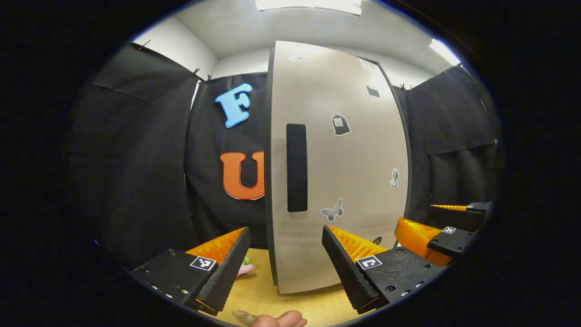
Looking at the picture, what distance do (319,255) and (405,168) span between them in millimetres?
341

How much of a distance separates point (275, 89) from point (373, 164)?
12.23 inches

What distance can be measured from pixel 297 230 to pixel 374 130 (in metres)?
0.323

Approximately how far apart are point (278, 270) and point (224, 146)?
756mm

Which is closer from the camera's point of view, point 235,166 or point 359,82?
point 359,82

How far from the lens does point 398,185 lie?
0.300 m

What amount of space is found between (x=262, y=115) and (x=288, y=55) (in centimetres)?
54.5

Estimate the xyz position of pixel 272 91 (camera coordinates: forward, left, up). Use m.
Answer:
(0.306, 0.041, 0.198)

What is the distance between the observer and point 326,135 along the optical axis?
11.82 inches

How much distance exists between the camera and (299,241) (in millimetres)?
281

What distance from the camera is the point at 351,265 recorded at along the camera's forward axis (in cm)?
6.6

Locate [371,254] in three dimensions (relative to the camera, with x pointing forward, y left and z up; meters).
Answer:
(0.076, -0.061, -0.076)

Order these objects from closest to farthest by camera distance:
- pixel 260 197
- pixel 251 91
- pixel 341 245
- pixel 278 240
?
pixel 341 245 → pixel 278 240 → pixel 260 197 → pixel 251 91

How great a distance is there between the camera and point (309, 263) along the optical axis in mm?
277

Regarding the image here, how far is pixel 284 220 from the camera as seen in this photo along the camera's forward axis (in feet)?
0.928

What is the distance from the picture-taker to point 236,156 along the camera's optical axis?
76.7cm

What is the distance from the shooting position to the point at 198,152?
76.3cm

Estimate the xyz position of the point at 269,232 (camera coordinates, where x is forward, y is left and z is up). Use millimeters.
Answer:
(279, 43, -164)

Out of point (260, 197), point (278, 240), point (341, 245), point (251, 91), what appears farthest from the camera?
point (251, 91)

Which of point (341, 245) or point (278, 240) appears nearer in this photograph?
point (341, 245)

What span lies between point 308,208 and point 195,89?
3.858 feet

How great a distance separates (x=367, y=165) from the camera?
30.0cm
